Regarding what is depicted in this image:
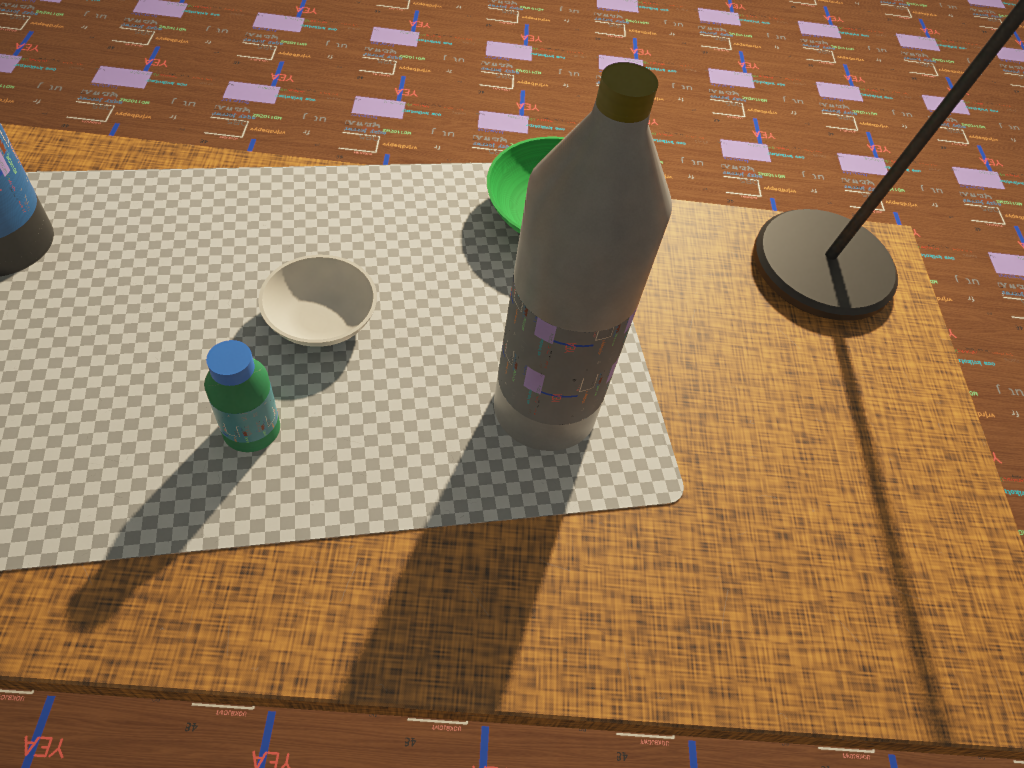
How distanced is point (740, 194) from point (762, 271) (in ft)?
4.10

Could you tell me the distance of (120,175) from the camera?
2.499 feet

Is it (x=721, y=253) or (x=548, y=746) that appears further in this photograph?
(x=548, y=746)

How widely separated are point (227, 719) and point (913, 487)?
3.200ft

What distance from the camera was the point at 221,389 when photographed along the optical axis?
0.55 meters

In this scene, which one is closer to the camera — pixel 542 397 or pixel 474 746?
pixel 542 397

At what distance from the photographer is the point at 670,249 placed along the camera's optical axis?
78.7 centimetres

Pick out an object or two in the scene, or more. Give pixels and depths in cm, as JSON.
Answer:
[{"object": "bowl", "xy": [317, 300], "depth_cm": 69.5}]

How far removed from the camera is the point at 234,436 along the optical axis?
58.8cm

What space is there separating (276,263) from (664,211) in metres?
0.40

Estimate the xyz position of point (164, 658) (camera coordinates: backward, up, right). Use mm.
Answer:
(-517, -181, -229)

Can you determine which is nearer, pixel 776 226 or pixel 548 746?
pixel 776 226

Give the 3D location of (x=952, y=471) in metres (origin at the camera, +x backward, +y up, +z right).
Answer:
(-0.669, -0.075, 0.375)

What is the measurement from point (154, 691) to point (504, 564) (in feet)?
0.81

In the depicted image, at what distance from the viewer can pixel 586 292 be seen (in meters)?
0.48

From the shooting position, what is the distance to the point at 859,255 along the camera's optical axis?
0.79m

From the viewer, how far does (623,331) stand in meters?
0.53

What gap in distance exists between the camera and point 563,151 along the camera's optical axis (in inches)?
17.42
